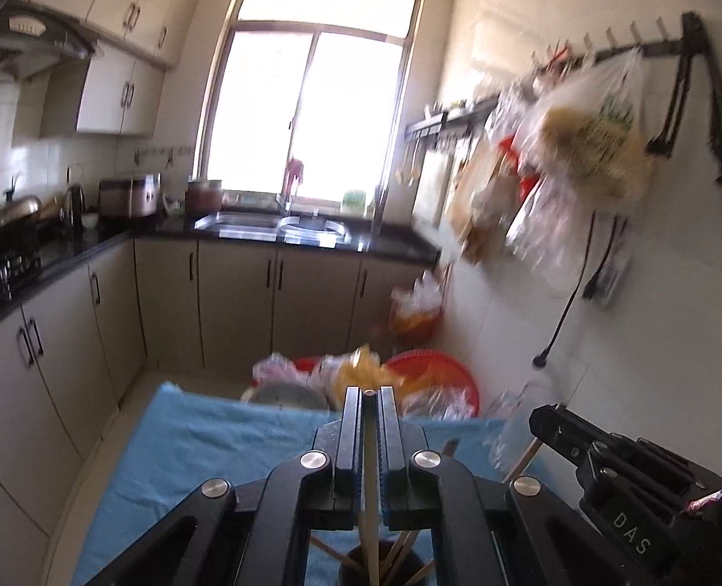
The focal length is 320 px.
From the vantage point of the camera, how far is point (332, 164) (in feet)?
5.977

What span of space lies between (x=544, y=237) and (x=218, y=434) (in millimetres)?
721

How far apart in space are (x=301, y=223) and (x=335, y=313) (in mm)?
518

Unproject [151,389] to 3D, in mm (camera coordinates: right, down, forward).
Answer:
(-1084, 477, 1334)

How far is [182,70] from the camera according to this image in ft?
4.467

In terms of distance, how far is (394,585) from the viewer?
7.94 inches

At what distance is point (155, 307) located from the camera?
1355mm

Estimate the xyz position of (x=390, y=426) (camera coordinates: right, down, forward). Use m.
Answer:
(0.009, 0.042, 0.094)

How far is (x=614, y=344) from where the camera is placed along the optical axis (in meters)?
0.464

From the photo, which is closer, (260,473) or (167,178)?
(260,473)

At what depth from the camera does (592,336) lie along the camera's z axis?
0.524 m

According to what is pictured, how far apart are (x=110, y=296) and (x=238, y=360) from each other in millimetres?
719

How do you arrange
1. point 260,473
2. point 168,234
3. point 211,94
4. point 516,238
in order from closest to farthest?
point 260,473 → point 516,238 → point 168,234 → point 211,94

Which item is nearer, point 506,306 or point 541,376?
point 541,376

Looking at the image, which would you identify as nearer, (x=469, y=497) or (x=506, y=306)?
(x=469, y=497)

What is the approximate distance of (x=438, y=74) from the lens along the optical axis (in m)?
1.563

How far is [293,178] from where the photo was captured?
61.80 inches

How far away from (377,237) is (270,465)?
4.460ft

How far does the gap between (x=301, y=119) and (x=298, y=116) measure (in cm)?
3.1

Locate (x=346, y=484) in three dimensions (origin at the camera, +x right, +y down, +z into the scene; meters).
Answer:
(-0.004, 0.049, 0.072)

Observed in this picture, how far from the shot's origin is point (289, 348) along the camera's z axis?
151.7 cm

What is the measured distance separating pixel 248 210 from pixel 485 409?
1597 mm

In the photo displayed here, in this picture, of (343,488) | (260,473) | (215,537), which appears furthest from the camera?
(260,473)
